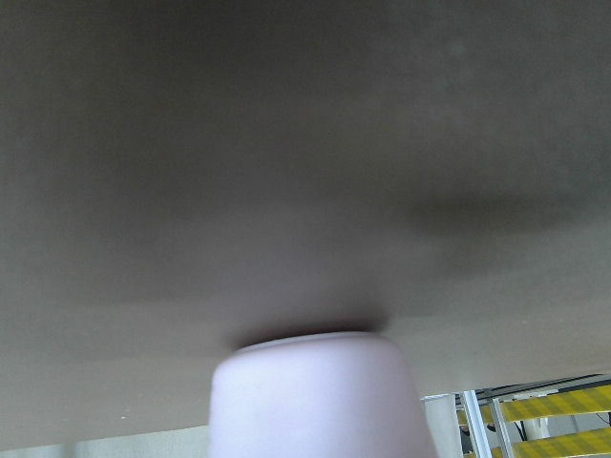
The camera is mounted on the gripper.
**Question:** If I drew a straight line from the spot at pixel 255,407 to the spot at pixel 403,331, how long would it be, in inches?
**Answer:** around 2.3 in

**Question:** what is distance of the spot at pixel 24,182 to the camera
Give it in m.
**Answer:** around 0.044 m

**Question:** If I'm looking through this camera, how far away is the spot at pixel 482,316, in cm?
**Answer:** around 13.6 cm

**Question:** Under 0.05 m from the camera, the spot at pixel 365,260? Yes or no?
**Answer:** no

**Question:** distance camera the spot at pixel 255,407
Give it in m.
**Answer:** around 0.105 m

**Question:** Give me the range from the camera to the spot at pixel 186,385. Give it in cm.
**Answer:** around 19.6 cm

